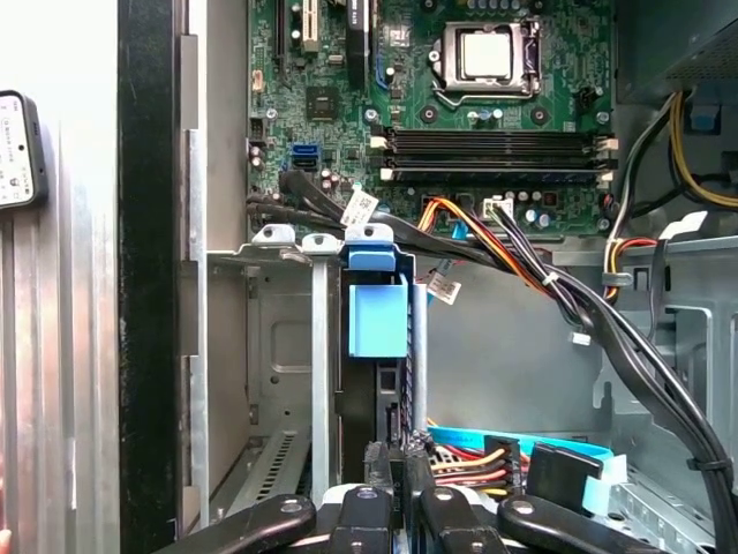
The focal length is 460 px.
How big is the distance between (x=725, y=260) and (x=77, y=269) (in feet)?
1.270

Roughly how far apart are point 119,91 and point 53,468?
297 millimetres

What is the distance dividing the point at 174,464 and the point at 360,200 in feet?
0.473

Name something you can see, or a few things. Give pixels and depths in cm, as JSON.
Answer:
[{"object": "grey metal drive cage", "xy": [271, 345], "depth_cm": 31.9}]

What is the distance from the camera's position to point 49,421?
1.047 feet

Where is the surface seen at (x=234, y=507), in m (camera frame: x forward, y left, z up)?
(0.204, 0.061, -0.101)

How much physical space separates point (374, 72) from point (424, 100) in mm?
39

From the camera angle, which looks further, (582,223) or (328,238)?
(582,223)

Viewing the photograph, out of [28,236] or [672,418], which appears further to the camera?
[28,236]

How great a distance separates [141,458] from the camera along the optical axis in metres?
0.147

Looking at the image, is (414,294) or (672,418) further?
(672,418)

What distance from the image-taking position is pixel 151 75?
0.481 ft

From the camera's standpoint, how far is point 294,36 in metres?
0.294

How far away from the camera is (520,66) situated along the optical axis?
0.997 ft

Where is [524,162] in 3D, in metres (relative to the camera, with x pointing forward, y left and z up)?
(0.300, -0.102, 0.079)

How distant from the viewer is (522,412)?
1.081 feet

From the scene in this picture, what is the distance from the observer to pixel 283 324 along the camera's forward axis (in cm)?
32.0

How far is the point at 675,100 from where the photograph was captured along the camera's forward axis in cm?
29.6
